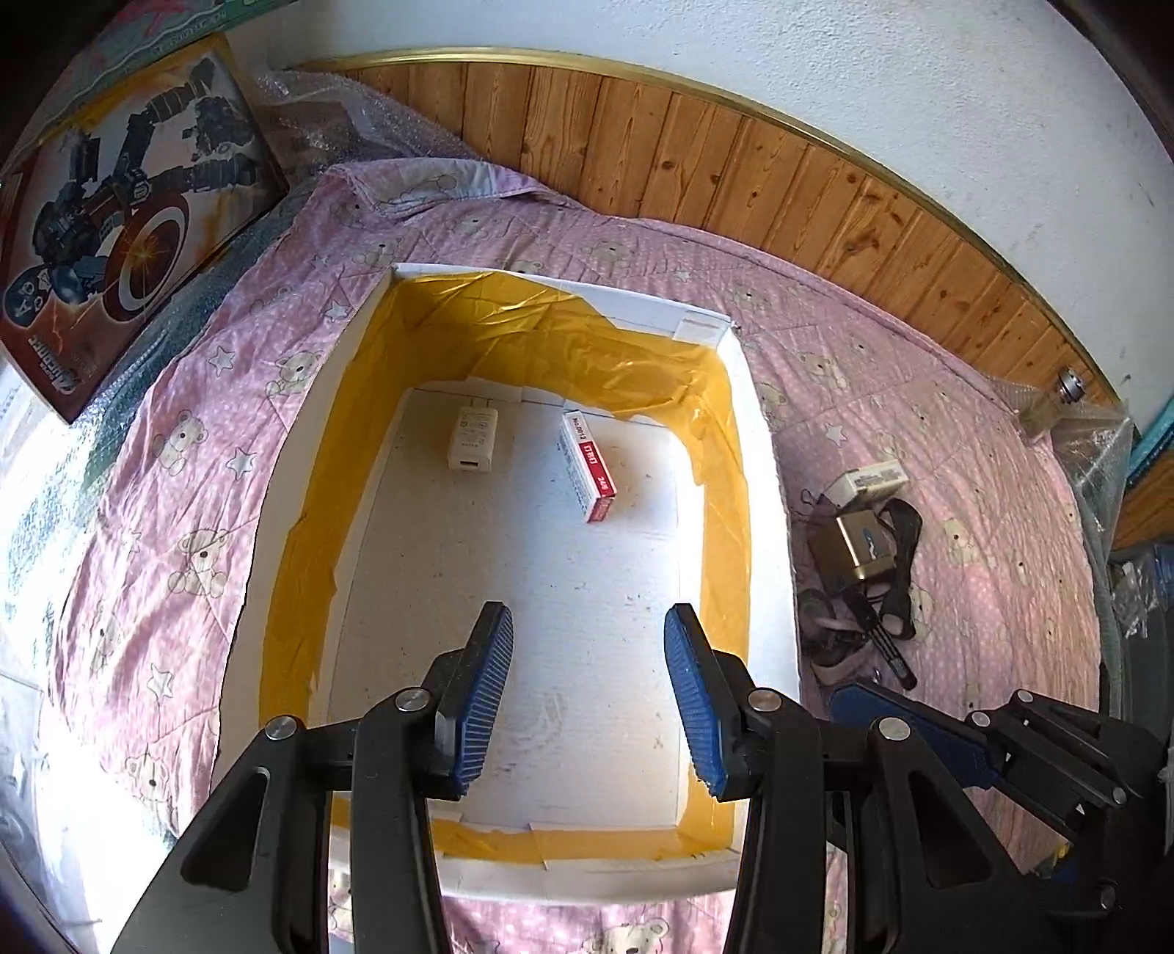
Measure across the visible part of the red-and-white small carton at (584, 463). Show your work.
Actual size ≈ 7.7 cm
Opposite edges: (564, 411), (605, 516)
Size in pixels = √((605 − 564)² + (516 − 411)²) = 113 px
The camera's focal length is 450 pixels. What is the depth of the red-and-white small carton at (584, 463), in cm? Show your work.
Distance from the camera = focal length × actual size / size in pixels = 450 × 7.7 / 113 = 30.7 cm
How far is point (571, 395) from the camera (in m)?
0.34
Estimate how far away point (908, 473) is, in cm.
40.7
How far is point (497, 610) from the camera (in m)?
0.12
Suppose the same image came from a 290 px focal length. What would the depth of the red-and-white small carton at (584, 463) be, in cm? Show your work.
Distance from the camera = focal length × actual size / size in pixels = 290 × 7.7 / 113 = 19.8 cm
